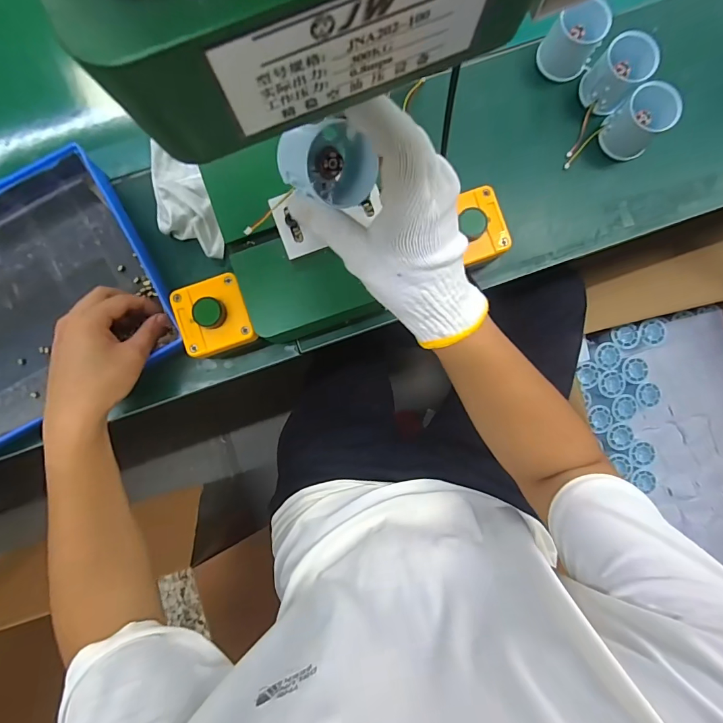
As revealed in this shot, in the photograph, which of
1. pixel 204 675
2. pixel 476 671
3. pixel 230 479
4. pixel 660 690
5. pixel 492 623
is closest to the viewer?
pixel 660 690

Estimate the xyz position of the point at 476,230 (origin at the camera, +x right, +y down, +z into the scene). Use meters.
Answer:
(0.109, -0.124, 0.376)

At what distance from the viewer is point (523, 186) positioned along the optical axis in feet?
1.478

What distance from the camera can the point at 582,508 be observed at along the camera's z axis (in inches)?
12.60

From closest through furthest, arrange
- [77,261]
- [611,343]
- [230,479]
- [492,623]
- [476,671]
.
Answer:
1. [476,671]
2. [492,623]
3. [77,261]
4. [611,343]
5. [230,479]

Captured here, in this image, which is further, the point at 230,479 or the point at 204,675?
the point at 230,479

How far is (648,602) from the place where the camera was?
0.812 feet

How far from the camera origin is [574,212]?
449 millimetres

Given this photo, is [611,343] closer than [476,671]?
No

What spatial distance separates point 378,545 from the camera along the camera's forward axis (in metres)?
0.448

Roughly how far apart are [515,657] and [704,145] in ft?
1.815

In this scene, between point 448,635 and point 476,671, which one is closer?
point 476,671

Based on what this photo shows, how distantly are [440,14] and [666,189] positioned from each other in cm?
47.9

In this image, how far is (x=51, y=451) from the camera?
34.7 cm

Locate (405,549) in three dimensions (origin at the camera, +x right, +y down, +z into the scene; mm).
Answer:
(48, 203, 430)

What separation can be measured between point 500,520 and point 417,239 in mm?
347

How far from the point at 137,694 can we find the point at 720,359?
1.135 metres

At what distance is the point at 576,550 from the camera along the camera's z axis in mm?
313

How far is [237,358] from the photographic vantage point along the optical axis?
17.22 inches

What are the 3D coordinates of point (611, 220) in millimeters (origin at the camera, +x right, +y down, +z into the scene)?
(281, -158, 447)

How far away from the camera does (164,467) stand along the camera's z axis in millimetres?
1199

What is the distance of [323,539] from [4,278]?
1.532 ft

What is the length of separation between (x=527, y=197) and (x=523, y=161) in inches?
1.59
